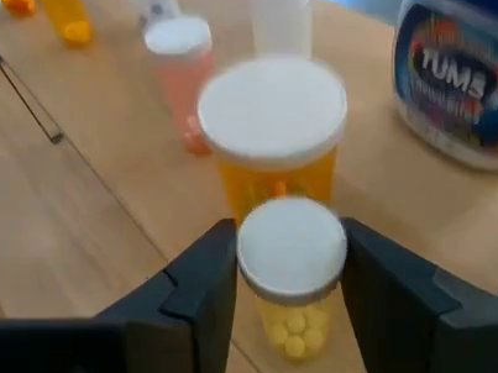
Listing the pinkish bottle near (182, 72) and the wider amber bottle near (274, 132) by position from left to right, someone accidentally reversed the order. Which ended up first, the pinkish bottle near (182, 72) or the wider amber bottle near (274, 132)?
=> the wider amber bottle
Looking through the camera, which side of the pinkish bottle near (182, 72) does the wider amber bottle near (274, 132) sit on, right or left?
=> right
